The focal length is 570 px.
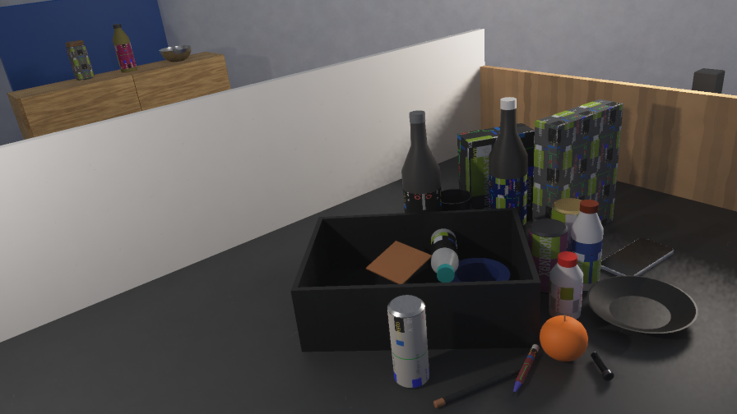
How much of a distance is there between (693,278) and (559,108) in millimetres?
612

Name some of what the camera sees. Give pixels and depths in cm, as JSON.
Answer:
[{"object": "box", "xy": [577, 158], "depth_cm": 111.3}, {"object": "pen", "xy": [526, 367], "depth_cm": 84.8}, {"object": "bottle", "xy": [566, 287], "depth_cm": 92.7}, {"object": "tile", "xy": [399, 262], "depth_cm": 102.1}]

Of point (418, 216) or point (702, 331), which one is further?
point (418, 216)

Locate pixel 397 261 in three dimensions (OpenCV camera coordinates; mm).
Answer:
(52, 97, 1024)

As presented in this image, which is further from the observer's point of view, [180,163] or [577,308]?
[180,163]

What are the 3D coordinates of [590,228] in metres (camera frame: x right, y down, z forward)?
(0.377, 0.037, 0.977)

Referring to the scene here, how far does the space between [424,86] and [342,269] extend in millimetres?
622

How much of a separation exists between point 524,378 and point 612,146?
1.855 feet

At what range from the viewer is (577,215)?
3.421 feet

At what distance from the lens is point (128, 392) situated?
90.0cm

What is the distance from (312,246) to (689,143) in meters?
0.86

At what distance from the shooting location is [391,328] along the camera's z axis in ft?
2.67

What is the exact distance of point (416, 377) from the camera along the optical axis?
0.83 m

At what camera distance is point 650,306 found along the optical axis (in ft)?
3.15

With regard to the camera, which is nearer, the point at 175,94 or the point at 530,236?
the point at 530,236

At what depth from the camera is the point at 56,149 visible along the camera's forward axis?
102.7cm

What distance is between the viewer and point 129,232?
1.15m

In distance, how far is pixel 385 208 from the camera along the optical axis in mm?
1422
